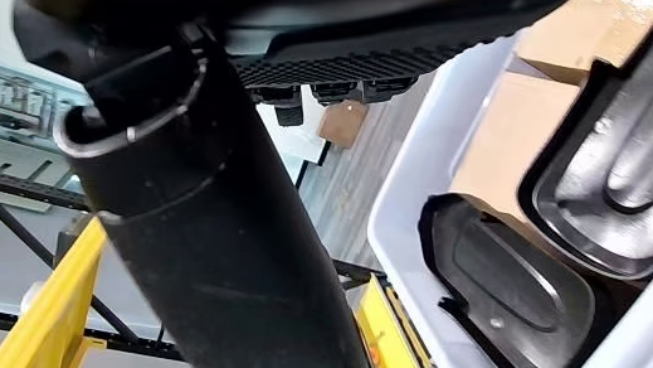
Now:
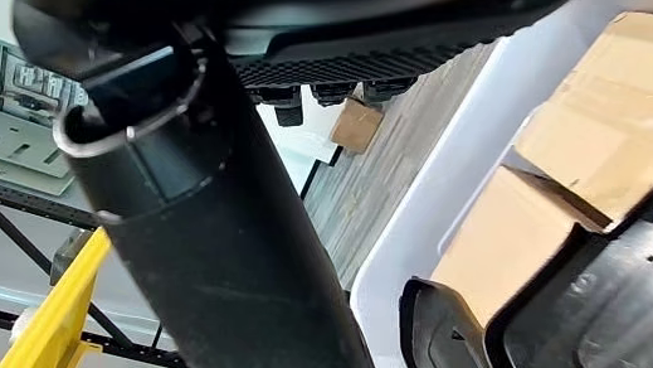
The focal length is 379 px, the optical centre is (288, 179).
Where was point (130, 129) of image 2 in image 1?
on the gripper
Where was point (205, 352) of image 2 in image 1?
on the gripper
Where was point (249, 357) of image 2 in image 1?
on the gripper
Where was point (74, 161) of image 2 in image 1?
on the gripper
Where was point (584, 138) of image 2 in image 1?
[581, 20]
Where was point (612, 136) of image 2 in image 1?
[607, 9]
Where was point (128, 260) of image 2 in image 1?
on the gripper
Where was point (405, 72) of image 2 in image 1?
on the gripper
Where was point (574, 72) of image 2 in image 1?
out of view
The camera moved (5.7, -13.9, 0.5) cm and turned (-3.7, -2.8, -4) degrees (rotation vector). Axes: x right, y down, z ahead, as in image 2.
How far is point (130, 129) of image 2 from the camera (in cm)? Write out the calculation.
Same point in image 1: it moves with the camera, so can't triangulate
Depth ≈ 5.7 cm
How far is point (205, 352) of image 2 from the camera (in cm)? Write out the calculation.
Same point in image 1: it moves with the camera, so can't triangulate
Depth ≈ 7.4 cm
